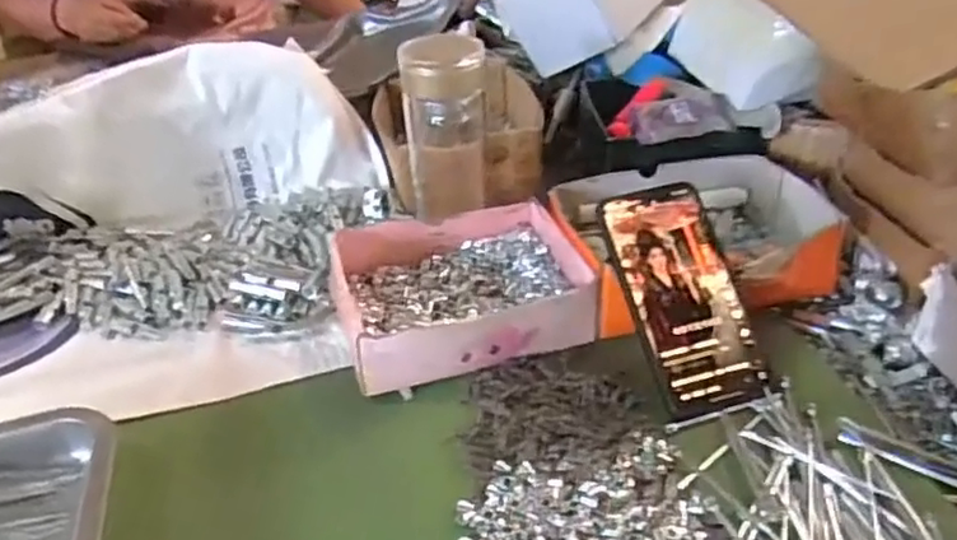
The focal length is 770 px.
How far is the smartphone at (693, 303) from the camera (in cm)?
52.3
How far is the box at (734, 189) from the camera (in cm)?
61.1
